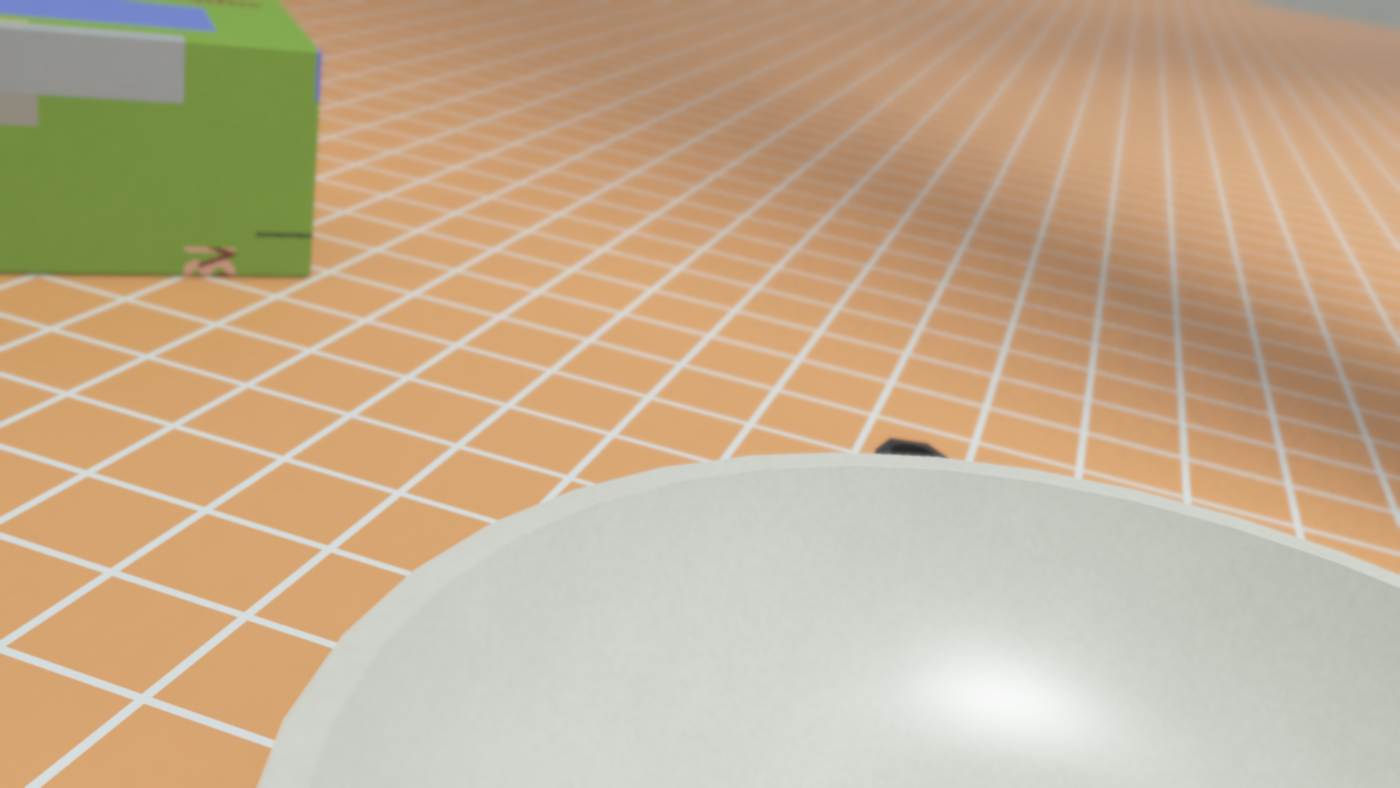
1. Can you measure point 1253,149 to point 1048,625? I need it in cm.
44.3
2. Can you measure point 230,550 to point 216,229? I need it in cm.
9.0
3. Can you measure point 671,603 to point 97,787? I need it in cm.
5.2
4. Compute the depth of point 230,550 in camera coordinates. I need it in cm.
15.7
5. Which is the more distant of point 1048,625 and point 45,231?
point 45,231
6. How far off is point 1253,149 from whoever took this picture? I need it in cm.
53.0
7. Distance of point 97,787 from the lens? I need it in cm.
11.9
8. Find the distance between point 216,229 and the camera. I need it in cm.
23.0
